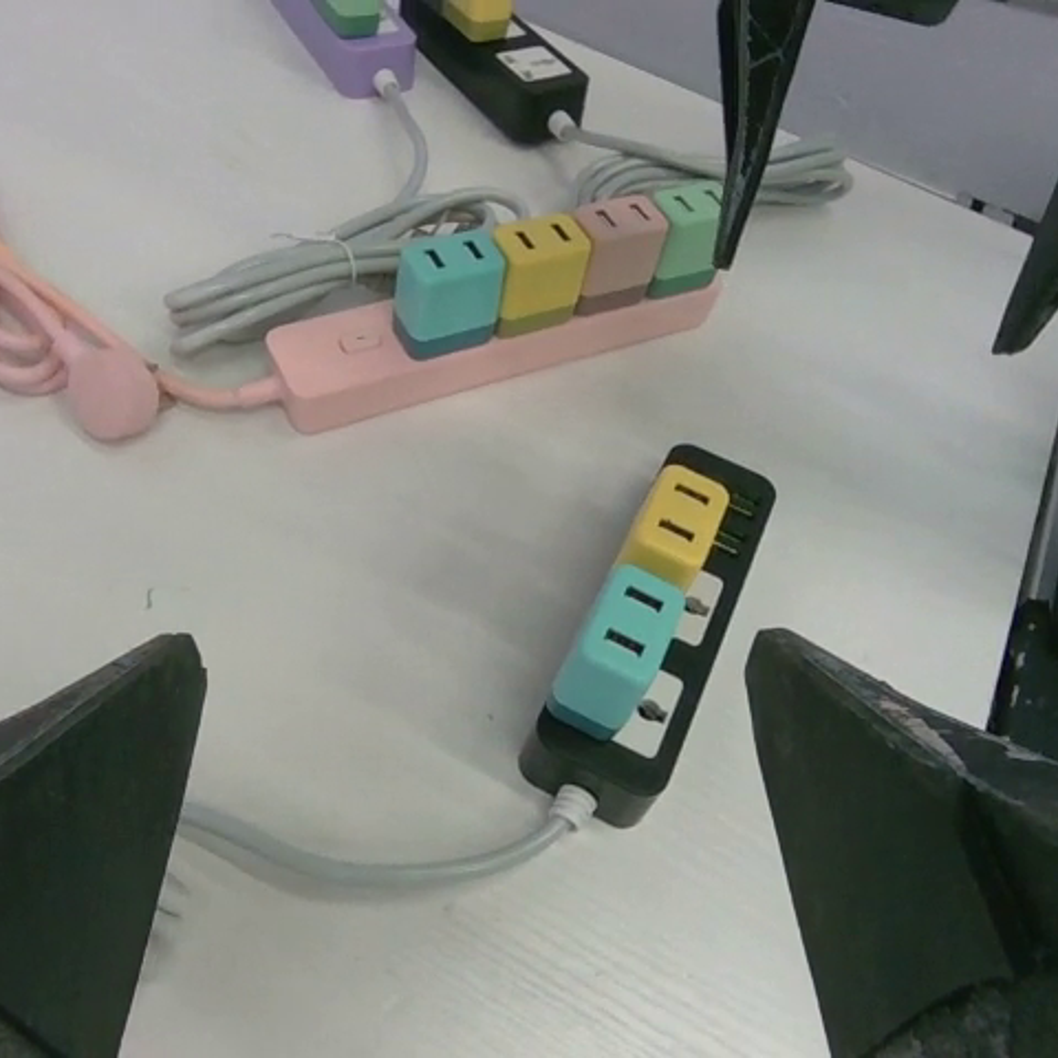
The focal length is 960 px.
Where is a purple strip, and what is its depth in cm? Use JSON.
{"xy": [351, 60], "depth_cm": 56.1}
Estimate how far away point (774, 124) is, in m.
0.24
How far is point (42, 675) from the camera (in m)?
0.34
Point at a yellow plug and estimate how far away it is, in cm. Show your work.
Pixel: (682, 512)
Endpoints: (639, 509), (713, 543)
Apparent size = √((713 - 639)² + (543 - 509)²) = 81 px
Actual size ≈ 2.7 cm
Distance from the camera = focal length · actual size / apparent size = 960 · 2.7 / 81 = 32.0 cm
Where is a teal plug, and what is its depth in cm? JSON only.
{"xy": [611, 666], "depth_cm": 28.7}
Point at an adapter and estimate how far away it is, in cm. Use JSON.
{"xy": [618, 765], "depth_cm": 31.7}
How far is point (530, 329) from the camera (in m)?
0.43
